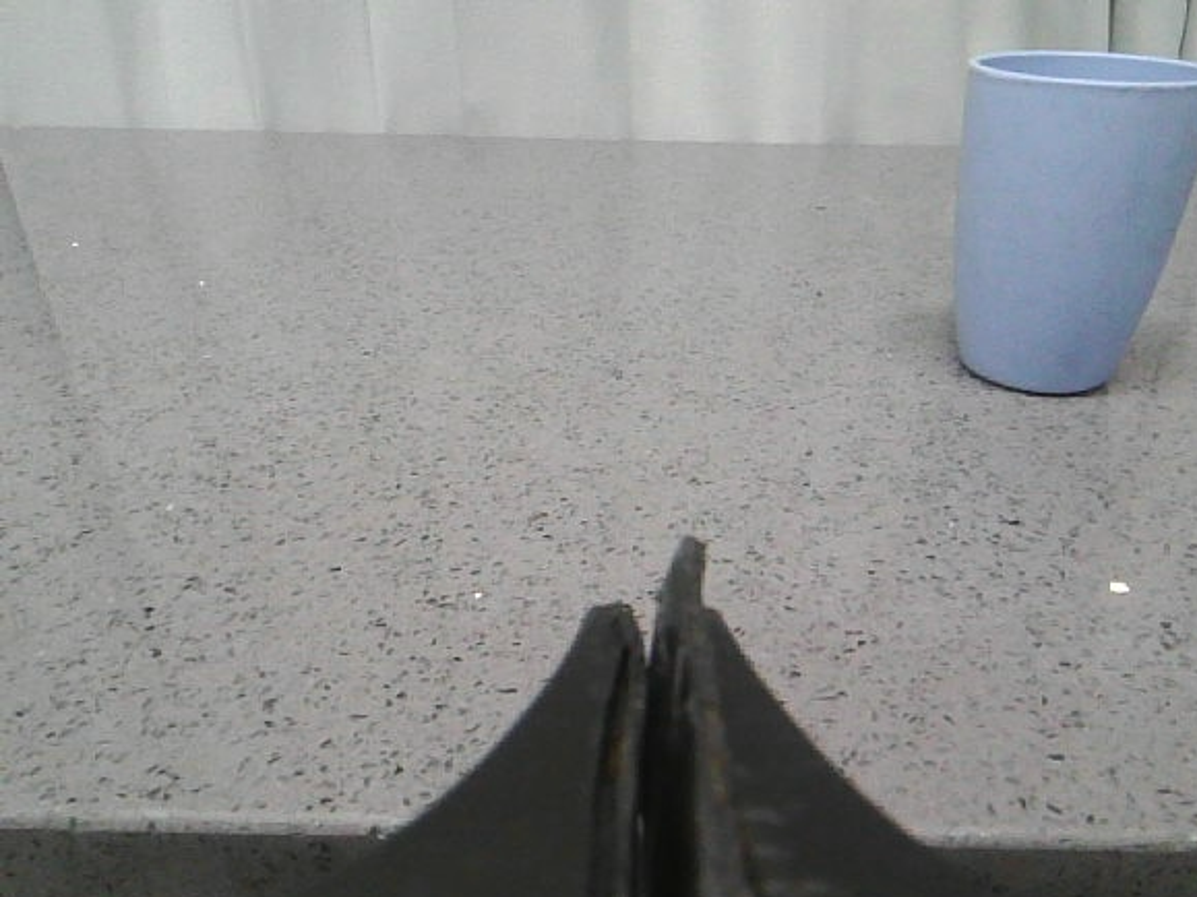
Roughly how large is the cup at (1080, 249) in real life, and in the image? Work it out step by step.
True size: about 12.1 cm
Edge pixels: (1067, 393), (1098, 55)
Apparent size = sqrt((1098 - 1067)^2 + (393 - 55)^2) = 339 px
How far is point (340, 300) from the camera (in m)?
0.437
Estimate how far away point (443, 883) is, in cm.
6.4
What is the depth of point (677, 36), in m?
0.725
